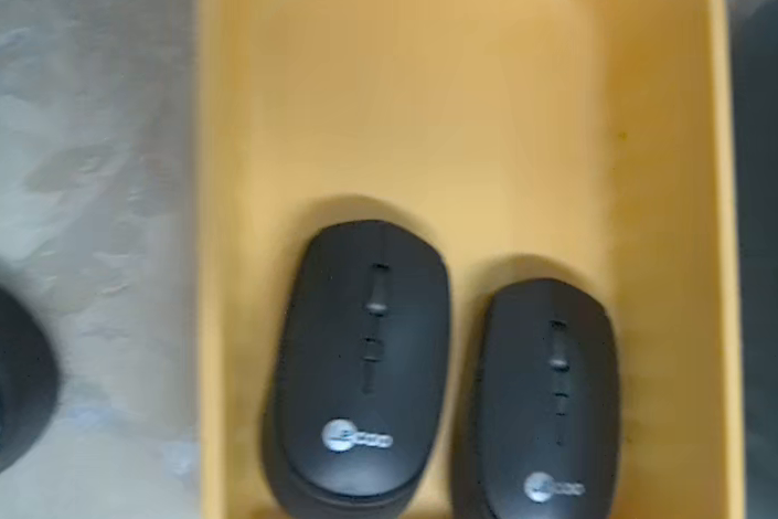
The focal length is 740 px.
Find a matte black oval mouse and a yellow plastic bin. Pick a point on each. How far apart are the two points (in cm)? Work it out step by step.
Matte black oval mouse: at (533, 466), depth ~ 24.9 cm
Yellow plastic bin: at (467, 29), depth ~ 27.8 cm
Gap across the image ~ 14.8 cm
Depth gap = 27.8 - 24.9 = 2.9 cm
Total distance = sqrt(gap across the image**2 + depth gap**2) = sqrt(14.8**2 + 2.9**2) = 15.1 cm
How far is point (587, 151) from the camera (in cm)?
28.9
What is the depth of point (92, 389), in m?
0.245
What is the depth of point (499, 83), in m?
0.281
